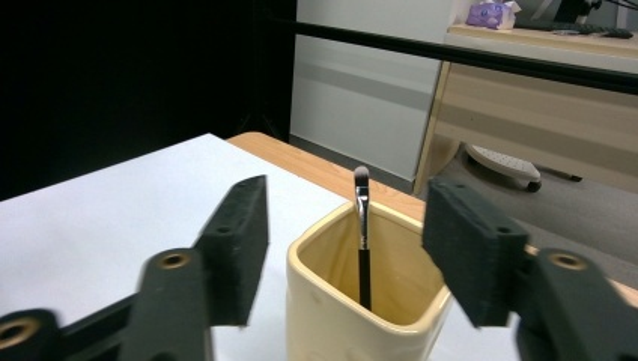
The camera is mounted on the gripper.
Checking: how far is point 501,97 from the cup near 339,322 (millimetres)? Number only. If something is missing from the image, reply n/a. 1265
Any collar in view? No.
What depth would a depth sensor at the camera report for point 113,45 (millimetres)? Number only. 1035
Give a pixel on the slim black makeup brush, and its distance along the optical axis in millimetres. If something is missing from the image, reply n/a. 363,241, 208 mm
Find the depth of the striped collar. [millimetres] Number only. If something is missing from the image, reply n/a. n/a
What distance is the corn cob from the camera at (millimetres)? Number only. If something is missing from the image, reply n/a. n/a
